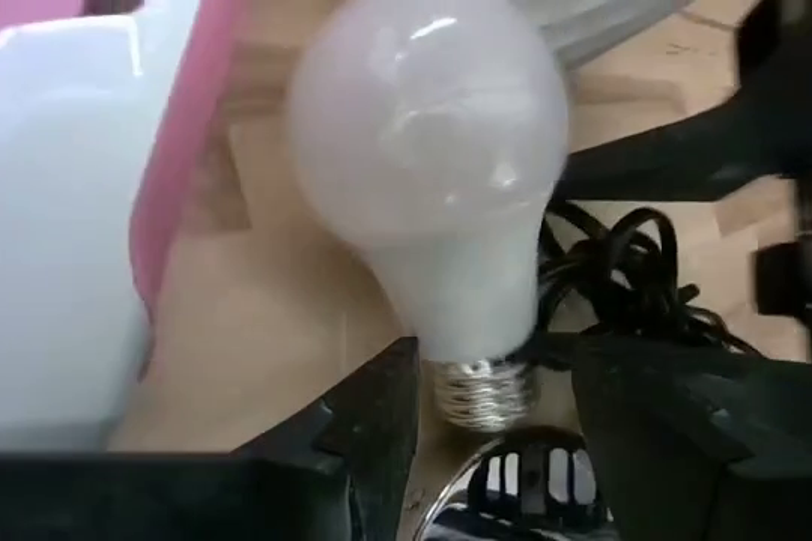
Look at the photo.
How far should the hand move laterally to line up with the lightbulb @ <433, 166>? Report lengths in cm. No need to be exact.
Left 1 cm
